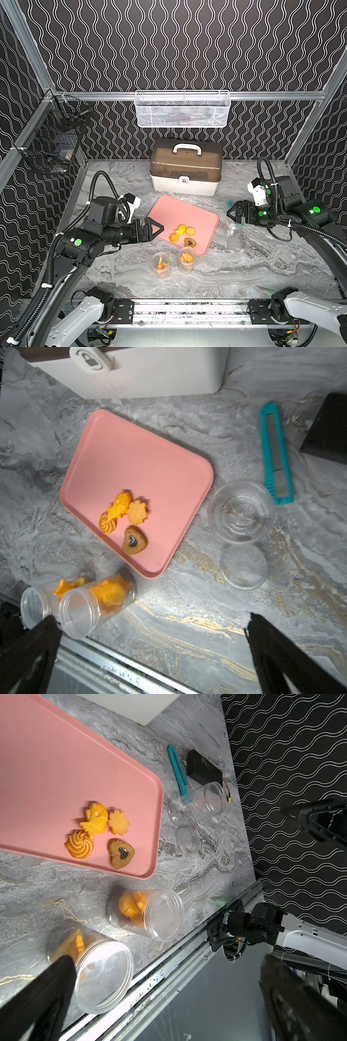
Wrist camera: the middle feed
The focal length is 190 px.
**Question:** How big is the sideways gap from the hand to the teal box cutter @ [276, 454], and which way (inches)? Answer in JSON. Positive means left.
**Answer:** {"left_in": -6.8}

**Question:** How big is the sideways gap from the hand to the pink tray @ [125, 452], and which way (inches)? Answer in JSON. Positive means left.
**Answer:** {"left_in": 2.5}

**Question:** Question for the scene: gripper goes 8 inches ahead in its facing direction — is the pink tray @ [125, 452] still beyond it? Answer in JSON.
**Answer:** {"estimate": true}

**Question:** how far forward must the claw go to be level with the teal box cutter @ [276, 454]
[inches] Answer in JSON.
**Answer:** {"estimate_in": 8.9}

